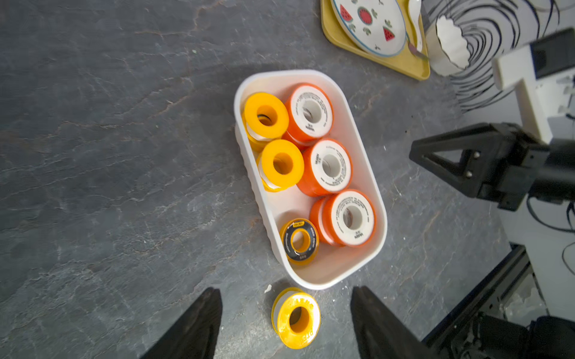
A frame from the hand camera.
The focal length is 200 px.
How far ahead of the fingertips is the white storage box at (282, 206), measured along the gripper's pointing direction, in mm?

Roughly 176 mm.

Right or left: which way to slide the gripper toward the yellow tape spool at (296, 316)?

Right.

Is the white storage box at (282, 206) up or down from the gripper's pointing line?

Down.

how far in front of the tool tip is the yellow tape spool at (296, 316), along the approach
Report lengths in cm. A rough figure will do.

Roughly 10 cm.

